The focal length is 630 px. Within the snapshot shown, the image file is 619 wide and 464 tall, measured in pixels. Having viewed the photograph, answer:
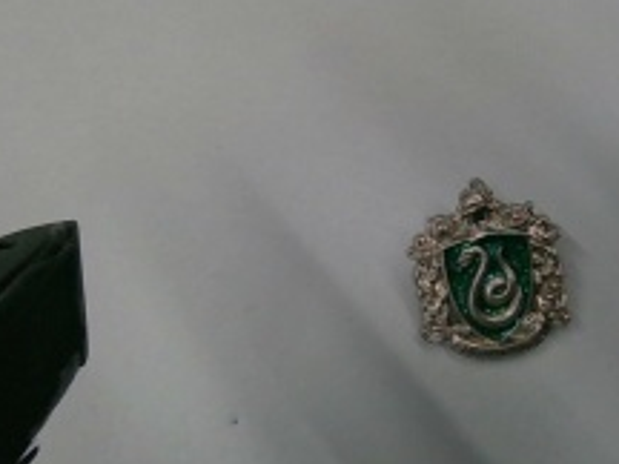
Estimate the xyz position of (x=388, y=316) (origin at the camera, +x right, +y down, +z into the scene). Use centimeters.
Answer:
(1.9, 2.0, 14.7)

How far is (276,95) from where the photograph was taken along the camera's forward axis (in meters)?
0.17

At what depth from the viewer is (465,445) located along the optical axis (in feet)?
0.45

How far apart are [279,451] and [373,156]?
0.07 m

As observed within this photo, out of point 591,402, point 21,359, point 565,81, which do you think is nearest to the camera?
point 21,359

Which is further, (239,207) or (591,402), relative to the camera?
(239,207)

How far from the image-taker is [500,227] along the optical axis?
0.481 feet

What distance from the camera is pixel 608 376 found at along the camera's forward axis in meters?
0.14

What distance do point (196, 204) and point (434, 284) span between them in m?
0.06

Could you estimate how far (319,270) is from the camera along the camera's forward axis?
15.3 centimetres

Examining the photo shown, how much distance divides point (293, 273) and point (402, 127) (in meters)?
0.05

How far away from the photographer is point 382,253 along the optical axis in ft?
0.50

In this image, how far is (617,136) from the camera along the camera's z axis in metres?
0.15

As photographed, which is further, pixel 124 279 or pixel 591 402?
pixel 124 279

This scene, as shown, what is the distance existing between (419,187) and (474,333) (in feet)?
0.12

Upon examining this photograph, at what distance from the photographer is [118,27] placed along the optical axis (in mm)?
182

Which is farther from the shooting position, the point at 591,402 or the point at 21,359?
the point at 591,402

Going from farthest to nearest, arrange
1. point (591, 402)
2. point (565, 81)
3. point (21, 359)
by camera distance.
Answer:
point (565, 81) → point (591, 402) → point (21, 359)

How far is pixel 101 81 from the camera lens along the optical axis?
17.7cm

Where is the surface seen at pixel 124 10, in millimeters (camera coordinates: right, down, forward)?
(-55, -67, 183)

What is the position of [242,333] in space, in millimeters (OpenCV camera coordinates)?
(-16, 24, 152)

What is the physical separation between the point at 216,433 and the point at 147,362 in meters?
0.02

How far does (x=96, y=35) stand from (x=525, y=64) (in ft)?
0.40
